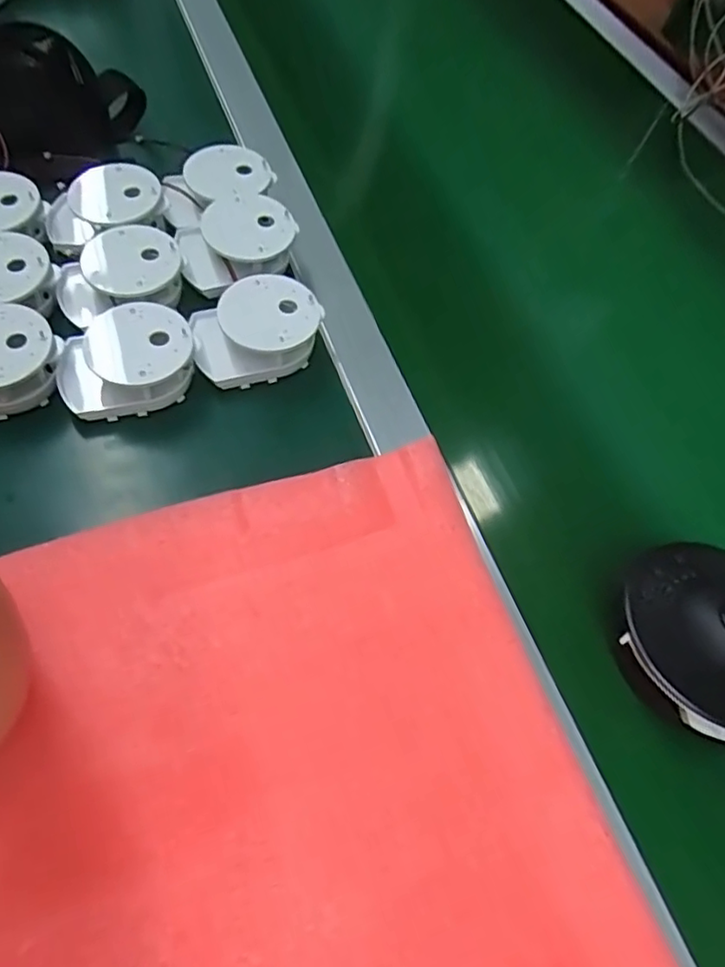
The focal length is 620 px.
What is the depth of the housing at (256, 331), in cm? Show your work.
Edge pixels: (189, 322), (321, 322)
Physical size ≈ 8.5 cm
Size in pixels = 321 - 189 = 132 px
Distance = focal length * physical size / size in pixels = 620 * 8.5 / 132 = 39.9 cm
